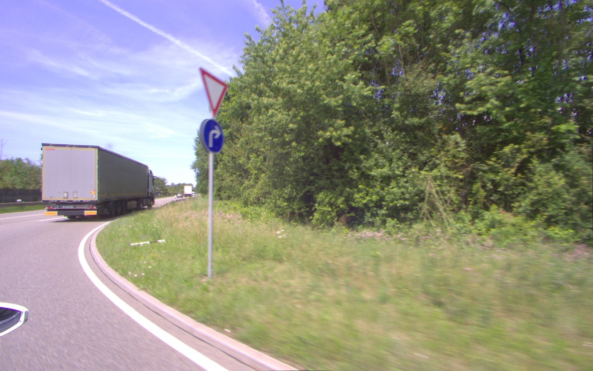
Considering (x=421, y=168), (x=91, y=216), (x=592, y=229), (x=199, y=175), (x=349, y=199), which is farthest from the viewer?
(x=199, y=175)

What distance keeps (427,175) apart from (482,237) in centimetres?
247

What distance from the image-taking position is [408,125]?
11.5 metres

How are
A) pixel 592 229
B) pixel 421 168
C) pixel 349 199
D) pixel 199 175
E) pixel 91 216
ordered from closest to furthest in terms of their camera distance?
pixel 592 229 → pixel 421 168 → pixel 349 199 → pixel 91 216 → pixel 199 175

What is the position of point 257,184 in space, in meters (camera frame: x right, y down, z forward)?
(-2.56, -0.42, 19.68)

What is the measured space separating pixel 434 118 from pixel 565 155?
3.92 metres

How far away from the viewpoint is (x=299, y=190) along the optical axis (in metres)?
13.3

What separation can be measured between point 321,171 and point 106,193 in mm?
13027

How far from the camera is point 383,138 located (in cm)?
1254

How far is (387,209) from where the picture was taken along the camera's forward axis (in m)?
11.6

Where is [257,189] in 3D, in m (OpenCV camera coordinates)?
(-2.47, -0.07, 18.92)

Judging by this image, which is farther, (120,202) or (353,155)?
(120,202)

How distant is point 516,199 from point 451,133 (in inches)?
123

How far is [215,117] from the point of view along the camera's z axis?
5478mm

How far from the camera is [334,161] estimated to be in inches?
485

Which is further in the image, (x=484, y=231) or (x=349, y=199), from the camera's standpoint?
(x=349, y=199)

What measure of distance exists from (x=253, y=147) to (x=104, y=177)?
9.30m

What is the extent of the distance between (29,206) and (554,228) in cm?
3864

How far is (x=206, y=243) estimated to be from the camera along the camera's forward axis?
8.26 meters

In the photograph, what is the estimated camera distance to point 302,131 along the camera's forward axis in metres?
11.8

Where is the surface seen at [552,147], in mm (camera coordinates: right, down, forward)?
(7890, -1297, 9369)

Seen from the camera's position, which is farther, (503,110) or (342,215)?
(342,215)

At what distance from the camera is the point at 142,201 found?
90.1ft
